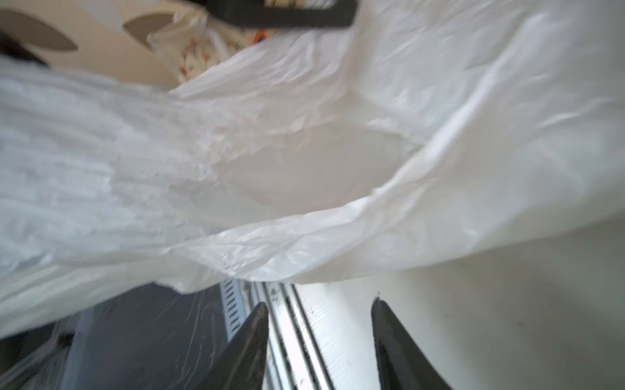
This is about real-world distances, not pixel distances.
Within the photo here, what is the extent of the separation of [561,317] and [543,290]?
1.02 inches

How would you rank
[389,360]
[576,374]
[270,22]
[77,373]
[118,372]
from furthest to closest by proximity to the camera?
[77,373]
[118,372]
[576,374]
[270,22]
[389,360]

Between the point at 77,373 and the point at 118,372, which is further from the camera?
the point at 77,373

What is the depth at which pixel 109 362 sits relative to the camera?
415 millimetres

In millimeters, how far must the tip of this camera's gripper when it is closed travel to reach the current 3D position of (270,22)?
156

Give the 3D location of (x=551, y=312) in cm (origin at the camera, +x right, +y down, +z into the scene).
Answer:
(25.2, 12.7, 23.8)

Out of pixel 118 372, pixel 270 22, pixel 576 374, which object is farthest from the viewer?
pixel 118 372

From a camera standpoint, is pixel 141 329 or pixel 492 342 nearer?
pixel 492 342

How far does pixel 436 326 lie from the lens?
26.9cm

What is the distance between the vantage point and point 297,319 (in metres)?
0.333

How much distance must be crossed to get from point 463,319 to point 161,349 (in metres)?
0.486

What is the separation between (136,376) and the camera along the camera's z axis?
37.8 centimetres

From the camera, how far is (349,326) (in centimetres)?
30.3

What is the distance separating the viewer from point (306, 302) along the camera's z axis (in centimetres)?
34.1

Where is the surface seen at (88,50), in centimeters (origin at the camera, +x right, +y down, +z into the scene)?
(-47.8, -26.7, 44.9)

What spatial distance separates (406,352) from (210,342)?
0.409 metres

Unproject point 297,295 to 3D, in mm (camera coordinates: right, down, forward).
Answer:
(-37, 160, 353)

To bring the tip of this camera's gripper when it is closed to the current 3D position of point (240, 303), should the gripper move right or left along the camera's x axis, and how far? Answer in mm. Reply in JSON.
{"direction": "left", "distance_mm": 138}

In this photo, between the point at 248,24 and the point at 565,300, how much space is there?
0.391 m

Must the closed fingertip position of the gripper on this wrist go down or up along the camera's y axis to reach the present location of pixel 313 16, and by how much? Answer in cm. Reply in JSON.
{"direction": "up", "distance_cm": 15.4}

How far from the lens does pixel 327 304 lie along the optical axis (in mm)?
328

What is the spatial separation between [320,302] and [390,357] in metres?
0.281

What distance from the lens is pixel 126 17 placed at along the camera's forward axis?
0.443 m

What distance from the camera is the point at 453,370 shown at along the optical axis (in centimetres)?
24.3

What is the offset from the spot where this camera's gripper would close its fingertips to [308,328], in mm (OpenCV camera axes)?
(-17, 140, 226)

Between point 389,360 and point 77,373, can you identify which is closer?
point 389,360
